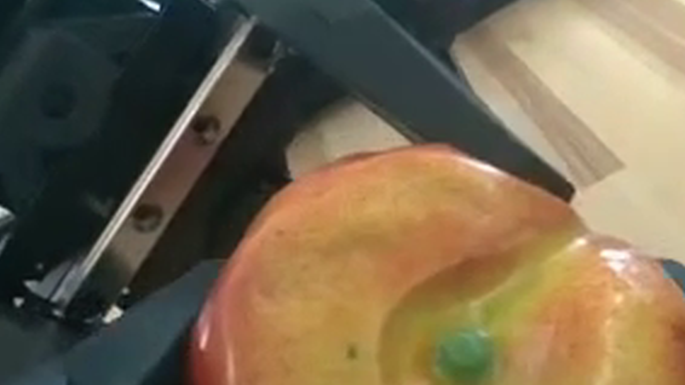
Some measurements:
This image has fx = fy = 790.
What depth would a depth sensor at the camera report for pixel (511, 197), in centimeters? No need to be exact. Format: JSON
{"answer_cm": 8}
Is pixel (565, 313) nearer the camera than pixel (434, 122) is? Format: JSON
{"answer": true}
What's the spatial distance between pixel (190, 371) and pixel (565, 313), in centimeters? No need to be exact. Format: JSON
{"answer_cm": 4}
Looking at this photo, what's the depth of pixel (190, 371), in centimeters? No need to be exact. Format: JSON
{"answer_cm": 8}
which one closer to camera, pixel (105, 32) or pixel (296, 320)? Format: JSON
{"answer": "pixel (296, 320)"}
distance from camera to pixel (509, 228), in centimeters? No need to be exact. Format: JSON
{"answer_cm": 8}
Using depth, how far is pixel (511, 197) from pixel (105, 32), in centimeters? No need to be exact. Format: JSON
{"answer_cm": 10}
